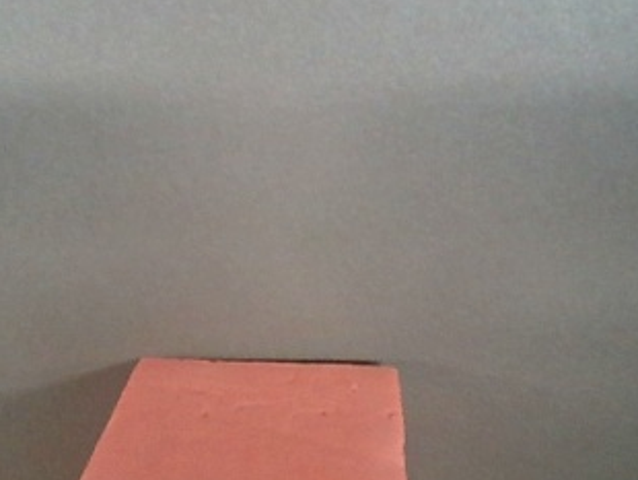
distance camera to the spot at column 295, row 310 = 7.2in
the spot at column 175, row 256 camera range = 7.0in
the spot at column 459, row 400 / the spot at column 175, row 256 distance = 3.0in
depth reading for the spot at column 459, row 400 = 7.5in
